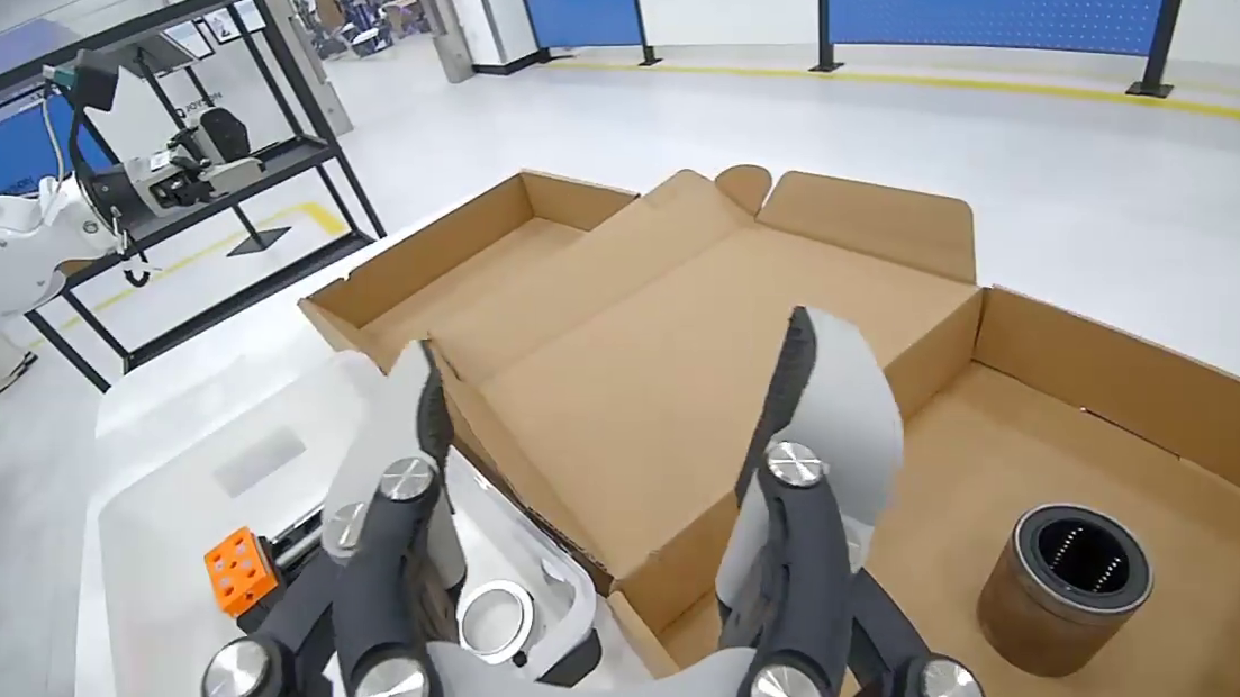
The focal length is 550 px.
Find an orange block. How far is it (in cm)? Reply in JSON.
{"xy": [233, 572], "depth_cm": 34.2}
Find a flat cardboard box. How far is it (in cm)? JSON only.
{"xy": [1159, 427], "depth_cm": 29.9}
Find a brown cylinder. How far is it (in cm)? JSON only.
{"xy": [1066, 590], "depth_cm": 20.4}
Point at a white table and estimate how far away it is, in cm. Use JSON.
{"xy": [148, 424], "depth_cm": 59.0}
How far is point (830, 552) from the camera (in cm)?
7.7
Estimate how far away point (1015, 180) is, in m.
1.653
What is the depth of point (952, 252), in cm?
36.3
